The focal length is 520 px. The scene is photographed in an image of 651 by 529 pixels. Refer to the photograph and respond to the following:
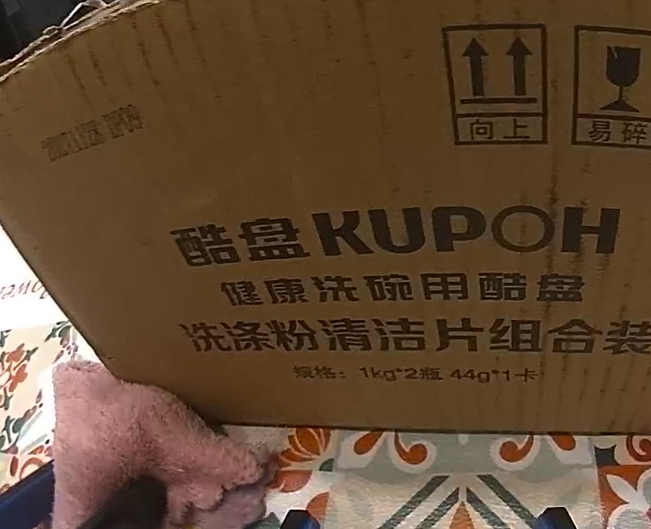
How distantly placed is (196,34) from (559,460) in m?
0.16

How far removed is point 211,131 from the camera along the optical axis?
0.339 ft

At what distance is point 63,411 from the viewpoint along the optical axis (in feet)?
0.57

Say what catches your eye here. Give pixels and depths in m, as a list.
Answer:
- towel (122,437): 0.163 m
- box (435,183): 0.099 m

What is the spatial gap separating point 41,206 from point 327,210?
80 millimetres

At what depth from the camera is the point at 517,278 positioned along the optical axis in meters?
0.11

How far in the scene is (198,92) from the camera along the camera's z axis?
0.319 ft

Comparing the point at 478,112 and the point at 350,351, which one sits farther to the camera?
the point at 350,351

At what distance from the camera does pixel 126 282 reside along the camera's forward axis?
0.14 metres

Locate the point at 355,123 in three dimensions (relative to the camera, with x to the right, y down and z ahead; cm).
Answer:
(0.5, -2.6, 9.5)

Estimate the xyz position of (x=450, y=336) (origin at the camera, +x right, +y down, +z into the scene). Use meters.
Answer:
(0.032, 0.018, 0.129)

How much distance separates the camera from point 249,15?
84 mm

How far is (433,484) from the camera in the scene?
155 millimetres

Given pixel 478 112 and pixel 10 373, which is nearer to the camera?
pixel 478 112

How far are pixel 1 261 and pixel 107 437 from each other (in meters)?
0.34

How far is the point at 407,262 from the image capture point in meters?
0.12

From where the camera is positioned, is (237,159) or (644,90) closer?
(644,90)

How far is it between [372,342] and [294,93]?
0.233 ft
